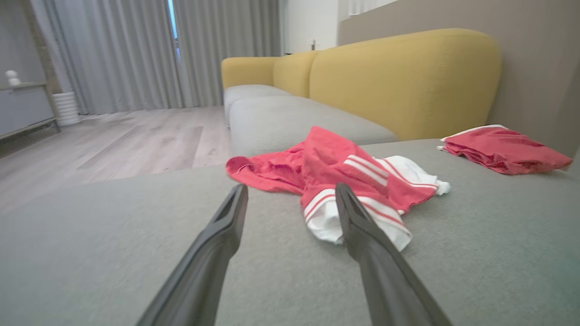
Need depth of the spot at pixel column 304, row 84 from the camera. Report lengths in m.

Approx. 1.75 metres

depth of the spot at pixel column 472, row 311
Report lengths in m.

Approx. 0.18 metres

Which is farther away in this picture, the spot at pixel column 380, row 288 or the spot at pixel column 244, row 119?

The spot at pixel column 244, row 119

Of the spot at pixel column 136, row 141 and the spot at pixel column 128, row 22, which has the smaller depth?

The spot at pixel column 136, row 141

